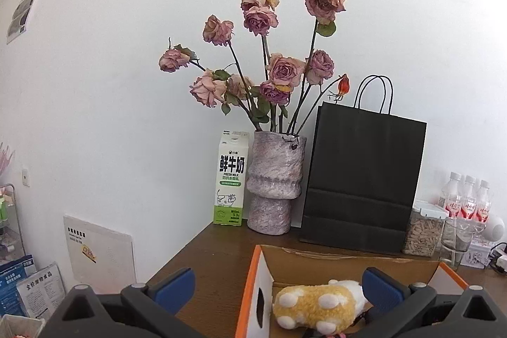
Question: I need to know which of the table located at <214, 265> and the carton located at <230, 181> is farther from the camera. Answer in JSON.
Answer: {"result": "carton"}

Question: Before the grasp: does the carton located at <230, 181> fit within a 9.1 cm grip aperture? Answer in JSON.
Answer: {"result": true}

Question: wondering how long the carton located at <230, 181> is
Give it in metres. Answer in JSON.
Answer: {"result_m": 0.231}

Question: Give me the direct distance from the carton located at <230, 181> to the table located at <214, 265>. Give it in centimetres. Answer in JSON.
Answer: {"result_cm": 23.5}

